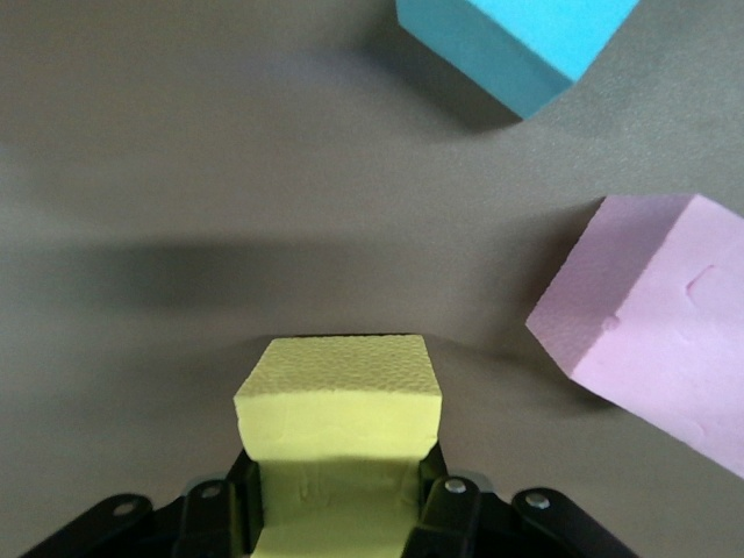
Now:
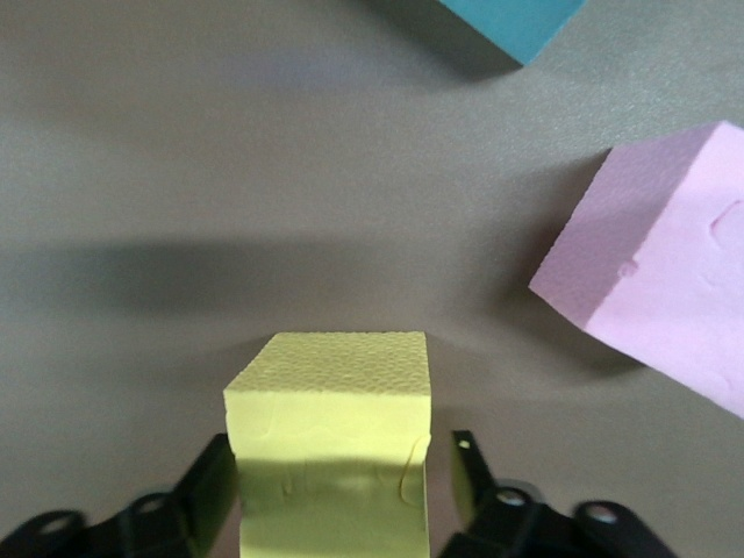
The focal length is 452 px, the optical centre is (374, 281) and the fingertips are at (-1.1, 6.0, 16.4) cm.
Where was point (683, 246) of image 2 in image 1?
[661, 305]
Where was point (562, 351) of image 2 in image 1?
[555, 385]
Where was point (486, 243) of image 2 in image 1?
[486, 282]
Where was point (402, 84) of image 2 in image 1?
[410, 133]
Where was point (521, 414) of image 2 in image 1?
[516, 441]
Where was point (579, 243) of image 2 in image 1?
[571, 289]
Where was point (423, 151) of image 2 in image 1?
[428, 196]
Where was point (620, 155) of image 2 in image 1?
[611, 206]
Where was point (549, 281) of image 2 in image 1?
[543, 322]
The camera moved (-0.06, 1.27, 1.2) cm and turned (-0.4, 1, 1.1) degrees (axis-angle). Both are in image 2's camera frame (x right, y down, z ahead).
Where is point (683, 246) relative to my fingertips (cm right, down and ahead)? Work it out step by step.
Same point in image 1: (661, 305)
Lens distortion: small
With the camera's turn undone = (661, 305) rotated by (0.4, -1, -1.1) degrees = (650, 296)
Parallax in y = 296 - 246 = 50 px
Pixels from centre = 296 - 281 = 15 px
Depth = (focal length · move down - pixels from centre · move ahead) / parallax = (452 · 1.27 - 15 · 1.2) / 50 = (574.04 - 18) / 50 = 556.04 / 50 = 11.1 cm
Right of the camera = (x - centre x) · depth / focal length = (683 - 374) · 11.1 / 452 = 7.6 cm
Down from the camera = (y - centre y) · depth / focal length = (246 - 281) · 11.1 / 452 = -0.9 cm
Offset = (right, down, depth) - fingertips = (7.6, -0.9, 11.1) - (-1.1, 6.0, 16.4) = (8.7, -6.9, -5.3) cm
Would the fingertips close on that exact spot? no
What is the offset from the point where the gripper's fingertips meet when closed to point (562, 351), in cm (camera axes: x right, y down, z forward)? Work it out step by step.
Same point in image 1: (555, 385)
Lens distortion: small
With the camera's turn undone = (555, 385) rotated by (0.4, -1, -1.1) degrees = (548, 378)
Parallax in y = 378 - 351 = 27 px
Pixels from centre = 378 - 281 = 97 px
Depth = (focal length · move down - pixels from centre · move ahead) / parallax = (452 · 1.27 - 97 · 1.2) / 27 = (574.04 - 116.4) / 27 = 457.64 / 27 = 16.9 cm
Right of the camera = (x - centre x) · depth / focal length = (562 - 374) · 16.9 / 452 = 7.0 cm
Down from the camera = (y - centre y) · depth / focal length = (351 - 281) · 16.9 / 452 = 2.6 cm
Offset = (right, down, depth) - fingertips = (7.0, 2.6, 16.9) - (-1.1, 6.0, 16.4) = (8.1, -3.4, 0.5) cm
Would the fingertips close on that exact spot? no
